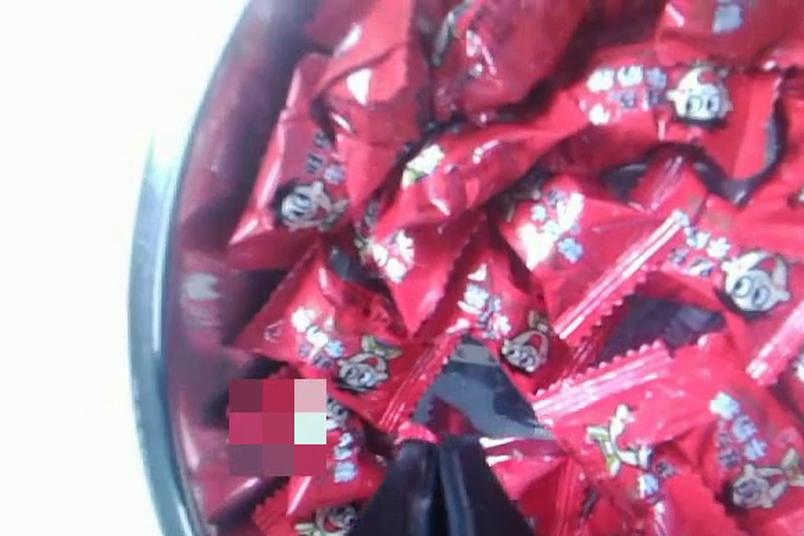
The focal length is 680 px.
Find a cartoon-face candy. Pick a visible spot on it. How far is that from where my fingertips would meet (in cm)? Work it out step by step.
Where the fingertips would meet: at (439, 485), depth: about 12.0 cm
Cartoon-face candy: at (363, 371), depth: about 15.4 cm
Ahead = object depth - fingertip depth = 15.4 - 12.0 = 3.4 cm
Right of the fingertips: about -1.7 cm
Down from the fingertips: about -1.7 cm
Distance = sqrt(ahead^2 + right^2 + down^2) = sqrt(3.4^2 + (-1.7)^2 + (-1.7)^2) = 4.2 cm
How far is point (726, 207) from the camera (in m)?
0.125
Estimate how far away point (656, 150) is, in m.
0.128
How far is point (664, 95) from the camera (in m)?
0.123
